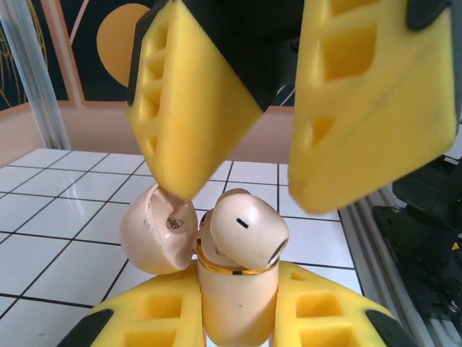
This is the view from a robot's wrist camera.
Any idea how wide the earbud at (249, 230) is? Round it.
approximately 2cm

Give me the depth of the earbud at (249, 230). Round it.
approximately 6cm

